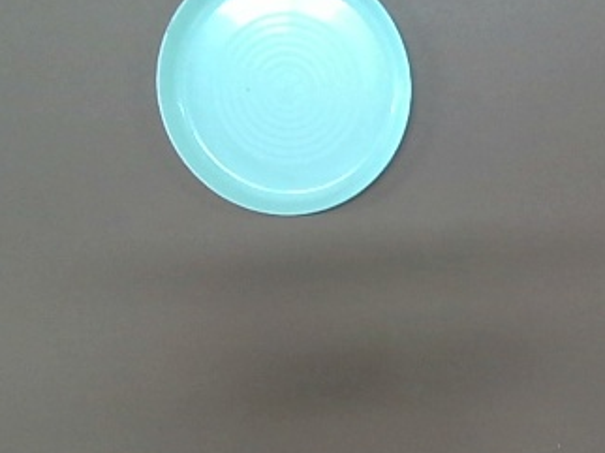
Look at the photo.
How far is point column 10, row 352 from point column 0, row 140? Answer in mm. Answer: About 173 mm
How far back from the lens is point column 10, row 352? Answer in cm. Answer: About 62.4 cm
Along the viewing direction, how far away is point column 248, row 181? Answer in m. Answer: About 0.572 m
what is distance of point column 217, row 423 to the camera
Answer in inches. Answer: About 24.3 in
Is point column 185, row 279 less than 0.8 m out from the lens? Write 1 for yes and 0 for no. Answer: 1
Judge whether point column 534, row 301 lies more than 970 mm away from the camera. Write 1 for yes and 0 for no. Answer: 0
